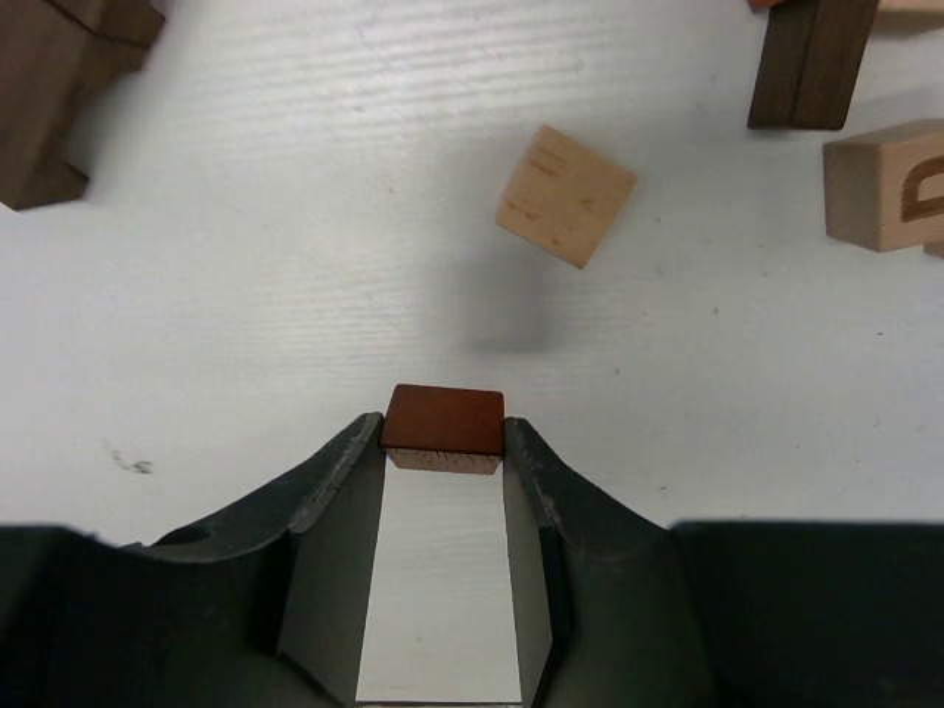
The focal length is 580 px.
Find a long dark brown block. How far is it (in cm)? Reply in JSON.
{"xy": [59, 89], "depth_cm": 15.5}
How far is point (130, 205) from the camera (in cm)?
19.6
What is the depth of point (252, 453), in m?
0.23
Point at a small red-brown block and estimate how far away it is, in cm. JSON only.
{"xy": [444, 421], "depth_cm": 14.6}
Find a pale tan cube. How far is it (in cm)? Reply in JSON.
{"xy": [564, 196], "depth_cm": 15.9}
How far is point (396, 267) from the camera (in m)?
0.20
